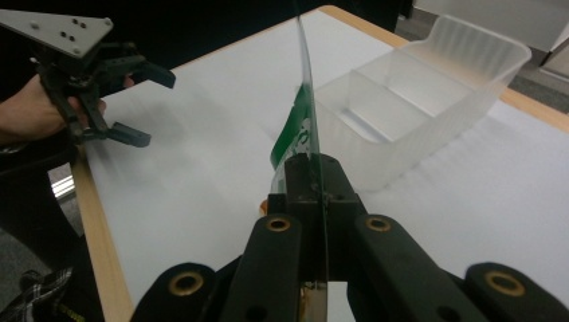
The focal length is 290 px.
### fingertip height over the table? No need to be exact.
19 centimeters.

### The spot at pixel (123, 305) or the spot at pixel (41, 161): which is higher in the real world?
The spot at pixel (41, 161).

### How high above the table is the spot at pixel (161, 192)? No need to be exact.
0 centimeters.

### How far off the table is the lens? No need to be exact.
28 centimeters.

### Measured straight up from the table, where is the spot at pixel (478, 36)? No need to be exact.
8 centimeters.

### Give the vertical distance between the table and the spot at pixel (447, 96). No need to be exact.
3 centimeters.

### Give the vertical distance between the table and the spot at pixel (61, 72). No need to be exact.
13 centimeters.

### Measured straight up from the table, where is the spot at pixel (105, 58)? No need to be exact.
11 centimeters.

